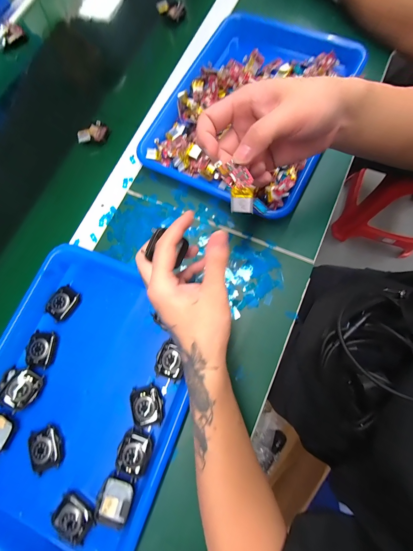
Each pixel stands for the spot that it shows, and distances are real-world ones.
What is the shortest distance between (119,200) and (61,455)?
0.342 metres

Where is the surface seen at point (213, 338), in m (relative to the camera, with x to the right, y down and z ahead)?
(0.006, 0.054, 0.207)

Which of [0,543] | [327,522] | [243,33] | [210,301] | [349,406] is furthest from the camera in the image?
[243,33]

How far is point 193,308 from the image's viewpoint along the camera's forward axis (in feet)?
0.670

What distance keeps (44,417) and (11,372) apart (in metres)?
0.072

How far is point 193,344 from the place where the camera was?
0.205 metres

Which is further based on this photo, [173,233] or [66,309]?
[66,309]

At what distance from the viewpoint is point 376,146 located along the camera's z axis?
26.6cm

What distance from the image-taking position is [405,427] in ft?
0.892

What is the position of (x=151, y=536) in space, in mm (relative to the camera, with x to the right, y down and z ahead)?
(-60, 286, 262)

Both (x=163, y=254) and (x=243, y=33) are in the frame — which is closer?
(x=163, y=254)

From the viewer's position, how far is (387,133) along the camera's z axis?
0.834 ft

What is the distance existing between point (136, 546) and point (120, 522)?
2.9 centimetres

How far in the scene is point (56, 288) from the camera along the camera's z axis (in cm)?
32.9

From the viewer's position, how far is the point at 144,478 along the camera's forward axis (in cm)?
27.3

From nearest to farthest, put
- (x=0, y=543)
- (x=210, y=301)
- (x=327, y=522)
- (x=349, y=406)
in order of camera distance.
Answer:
(x=210, y=301) < (x=327, y=522) < (x=0, y=543) < (x=349, y=406)

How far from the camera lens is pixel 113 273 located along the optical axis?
0.326 meters

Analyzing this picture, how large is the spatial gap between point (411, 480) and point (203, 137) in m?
0.382

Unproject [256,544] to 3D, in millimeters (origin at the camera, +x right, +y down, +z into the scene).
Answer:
(42, 228, 202)

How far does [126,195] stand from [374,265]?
3.662ft

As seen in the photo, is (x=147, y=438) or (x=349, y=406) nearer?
(x=147, y=438)

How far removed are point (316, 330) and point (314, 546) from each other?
276 mm

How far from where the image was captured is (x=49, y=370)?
31.0cm
